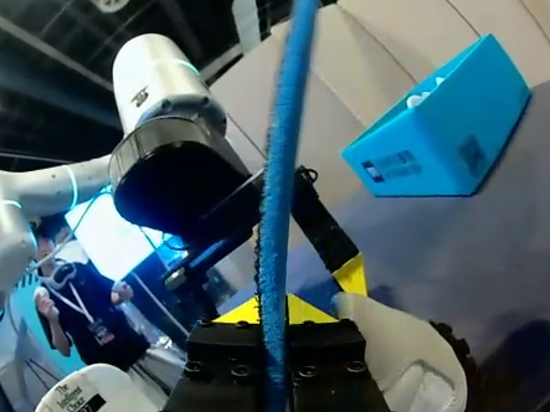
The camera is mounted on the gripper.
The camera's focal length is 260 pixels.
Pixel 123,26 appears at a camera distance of 317 cm.
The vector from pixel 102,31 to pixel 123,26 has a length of 40 cm.
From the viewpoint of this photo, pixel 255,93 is 180 cm away.
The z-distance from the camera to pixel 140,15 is 319 cm.
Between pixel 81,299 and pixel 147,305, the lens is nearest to pixel 81,299.
